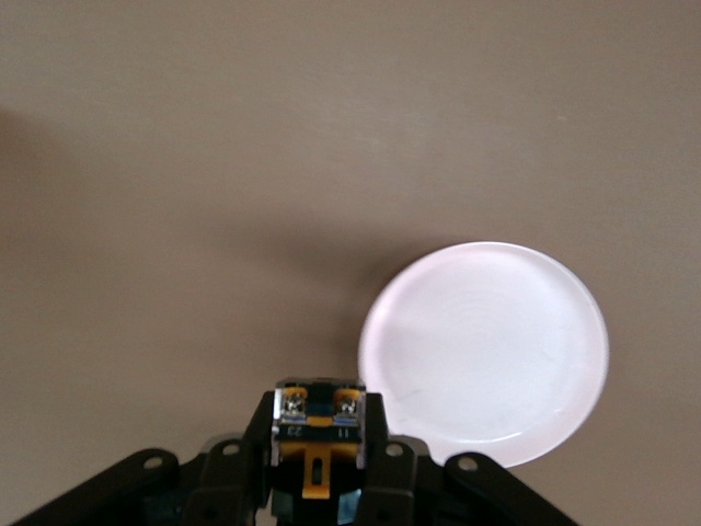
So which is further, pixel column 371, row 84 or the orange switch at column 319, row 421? Pixel column 371, row 84 is further.
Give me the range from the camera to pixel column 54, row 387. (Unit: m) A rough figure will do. It's about 0.38 m away.
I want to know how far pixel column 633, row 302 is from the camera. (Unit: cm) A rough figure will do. Close to 33 cm.
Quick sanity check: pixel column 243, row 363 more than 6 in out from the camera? Yes.
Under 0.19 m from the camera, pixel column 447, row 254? No.
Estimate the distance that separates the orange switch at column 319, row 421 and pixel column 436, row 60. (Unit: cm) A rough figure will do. 28 cm
